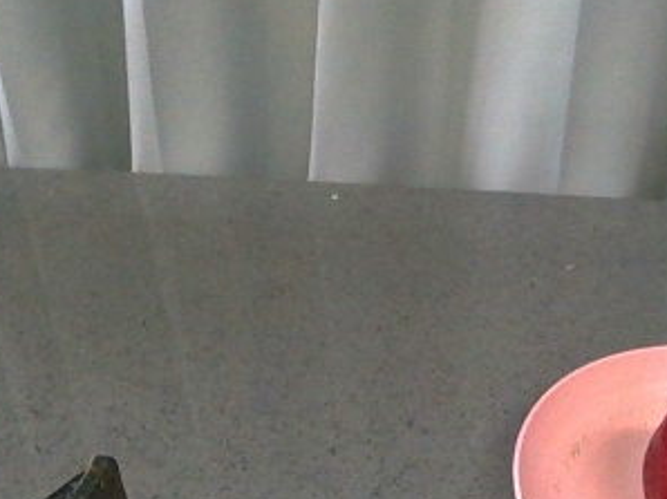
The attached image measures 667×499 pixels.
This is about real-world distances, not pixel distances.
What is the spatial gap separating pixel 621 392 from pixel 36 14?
1.732 ft

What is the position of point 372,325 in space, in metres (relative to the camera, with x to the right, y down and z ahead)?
(0.025, 0.049, 0.564)

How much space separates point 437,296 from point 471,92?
0.673ft

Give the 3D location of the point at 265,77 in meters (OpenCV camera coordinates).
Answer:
(-0.054, -0.139, 0.742)

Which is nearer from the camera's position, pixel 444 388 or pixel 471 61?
pixel 444 388

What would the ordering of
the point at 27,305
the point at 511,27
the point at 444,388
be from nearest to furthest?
the point at 444,388 < the point at 27,305 < the point at 511,27

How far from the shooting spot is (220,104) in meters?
0.74

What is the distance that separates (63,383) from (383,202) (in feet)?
1.02

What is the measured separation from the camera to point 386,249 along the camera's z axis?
65.6cm

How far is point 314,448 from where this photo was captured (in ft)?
1.50

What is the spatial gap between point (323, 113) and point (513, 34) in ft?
0.52

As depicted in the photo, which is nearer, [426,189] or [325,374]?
[325,374]

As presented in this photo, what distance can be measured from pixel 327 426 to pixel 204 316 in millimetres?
141

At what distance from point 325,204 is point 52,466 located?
0.34 meters

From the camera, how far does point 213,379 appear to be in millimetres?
518

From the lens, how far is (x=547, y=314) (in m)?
0.57

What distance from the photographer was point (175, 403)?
1.638ft

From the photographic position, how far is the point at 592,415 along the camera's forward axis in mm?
453

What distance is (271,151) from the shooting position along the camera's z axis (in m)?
0.78

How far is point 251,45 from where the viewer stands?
2.377ft

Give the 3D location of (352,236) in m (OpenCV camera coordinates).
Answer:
(0.015, -0.009, 0.677)

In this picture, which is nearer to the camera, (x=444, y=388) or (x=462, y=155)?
(x=444, y=388)

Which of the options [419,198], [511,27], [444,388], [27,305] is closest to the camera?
[444,388]
